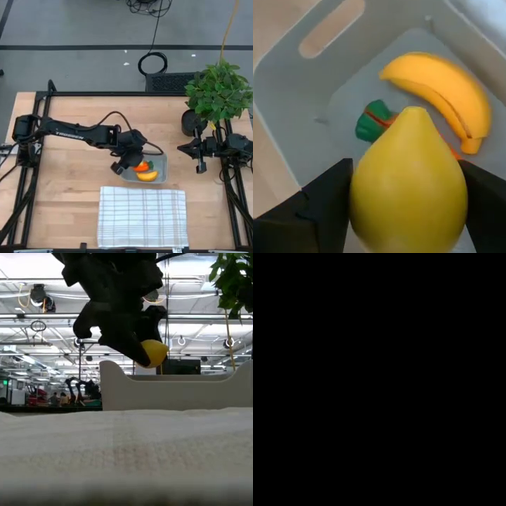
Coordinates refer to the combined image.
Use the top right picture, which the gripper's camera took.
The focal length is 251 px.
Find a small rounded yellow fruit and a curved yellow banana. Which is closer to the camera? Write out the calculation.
Small rounded yellow fruit: at (406, 166), depth: about 8.0 cm
Curved yellow banana: at (441, 92), depth: about 16.7 cm
Compare the depths: 8.0 < 16.7
Answer: small rounded yellow fruit
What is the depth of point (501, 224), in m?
0.073
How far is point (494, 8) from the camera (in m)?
0.172
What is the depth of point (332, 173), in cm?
9.0
